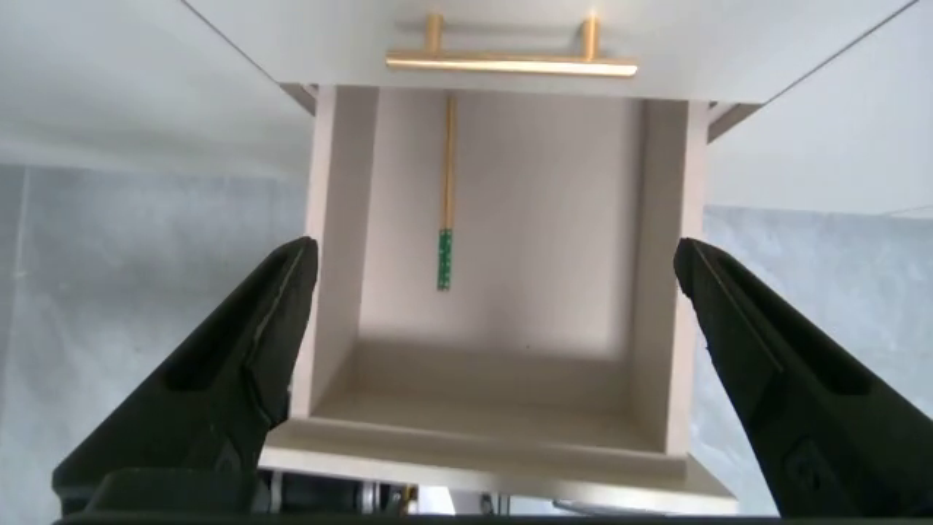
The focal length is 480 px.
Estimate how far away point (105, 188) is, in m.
0.989
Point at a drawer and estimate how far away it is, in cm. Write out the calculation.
Position in the image: (720, 50)
Edge pixels: (242, 51), (837, 51)
Apparent span = 837 − 242 = 595 px
Physical span ≈ 36.8 cm
Depth = focal length × physical span / apparent span = 480 × 36.8 / 595 = 29.7 cm
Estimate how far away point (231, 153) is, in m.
0.667
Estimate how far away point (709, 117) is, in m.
0.437
